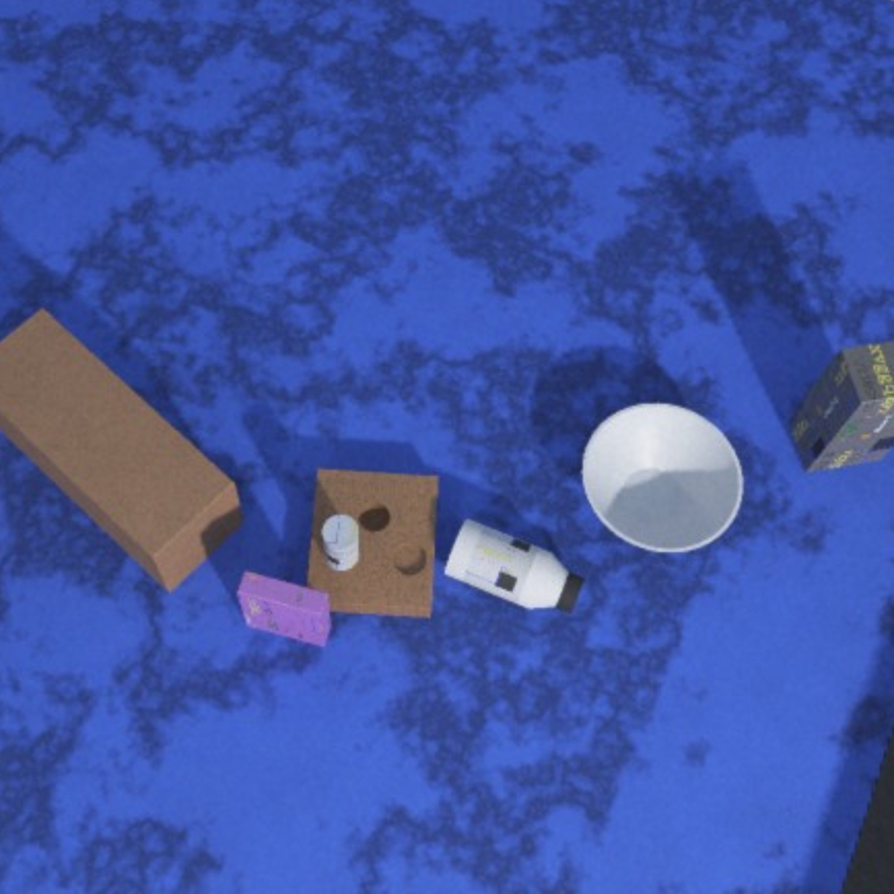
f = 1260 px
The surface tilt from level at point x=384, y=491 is 1°.
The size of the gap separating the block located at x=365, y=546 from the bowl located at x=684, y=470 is 0.114 metres.
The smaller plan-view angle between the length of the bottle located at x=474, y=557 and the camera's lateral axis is 22°.
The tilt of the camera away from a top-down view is 24°.
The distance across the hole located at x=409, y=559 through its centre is 0.026 metres.
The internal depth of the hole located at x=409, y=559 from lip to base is 0.005 metres.
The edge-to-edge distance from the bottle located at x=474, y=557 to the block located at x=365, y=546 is 0.009 metres.
